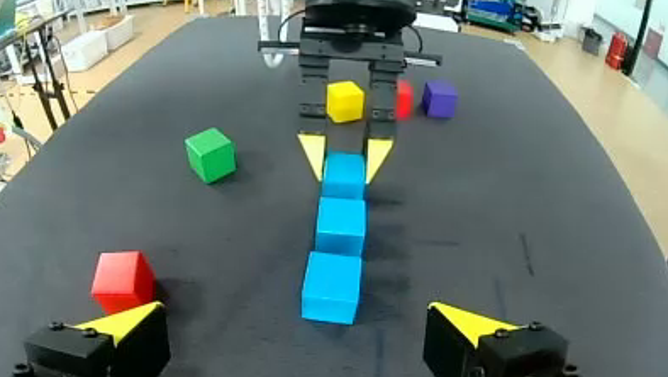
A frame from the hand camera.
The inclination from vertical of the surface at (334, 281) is 85 degrees.
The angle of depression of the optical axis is 42 degrees.
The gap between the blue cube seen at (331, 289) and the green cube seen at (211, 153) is 12.4 centimetres.
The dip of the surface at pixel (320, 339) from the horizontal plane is 0 degrees.
